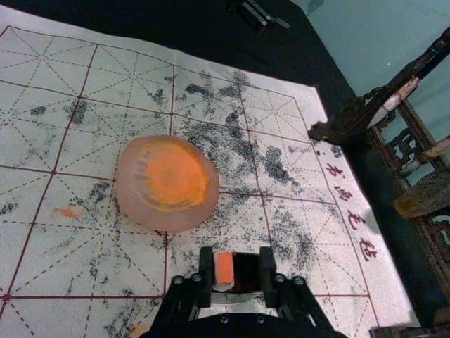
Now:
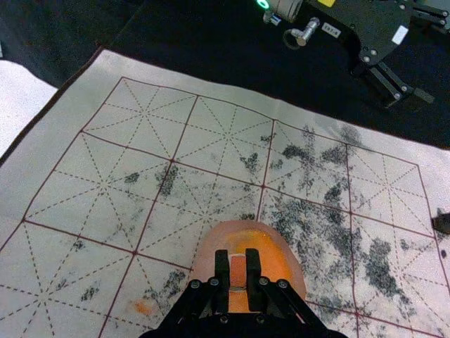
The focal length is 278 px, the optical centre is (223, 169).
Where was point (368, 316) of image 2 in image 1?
[270, 195]
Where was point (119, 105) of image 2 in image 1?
[11, 51]
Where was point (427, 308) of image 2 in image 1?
[310, 187]
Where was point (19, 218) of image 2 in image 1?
out of view
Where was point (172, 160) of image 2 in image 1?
[80, 96]
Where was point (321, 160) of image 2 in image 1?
[219, 95]
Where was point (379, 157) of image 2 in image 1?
[265, 92]
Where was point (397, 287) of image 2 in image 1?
[289, 176]
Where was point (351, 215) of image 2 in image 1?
[249, 131]
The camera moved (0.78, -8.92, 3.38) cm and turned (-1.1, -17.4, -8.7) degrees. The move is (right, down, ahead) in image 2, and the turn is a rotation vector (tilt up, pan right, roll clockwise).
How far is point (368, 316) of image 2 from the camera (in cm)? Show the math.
Match in image 1: (270, 195)
Lens distortion: small
With the camera's turn undone = (270, 195) rotated by (1.1, 17.4, 8.7) degrees = (359, 206)
Shift in y = 206 - 316 = -110 px
Pixels from centre = 206 - 169 = 37 px
Depth = (focal length * move down - pixels from centre * move ahead) / shift = (278 * (-8.92) - 37 * 3.38) / (-110) = (-2479.76 - 125.06) / (-110) = -2604.82 / (-110) = 23.7 cm
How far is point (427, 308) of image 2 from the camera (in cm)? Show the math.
Match in image 1: (310, 187)
Lens distortion: small
With the camera's turn undone = (310, 187) rotated by (1.1, 17.4, 8.7) degrees = (411, 206)
Shift in y = 206 - 308 = -102 px
Pixels from centre = 206 - 169 = 37 px
Depth = (focal length * move down - pixels from centre * move ahead) / shift = (278 * (-8.92) - 37 * 3.38) / (-102) = (-2479.76 - 125.06) / (-102) = -2604.82 / (-102) = 25.5 cm
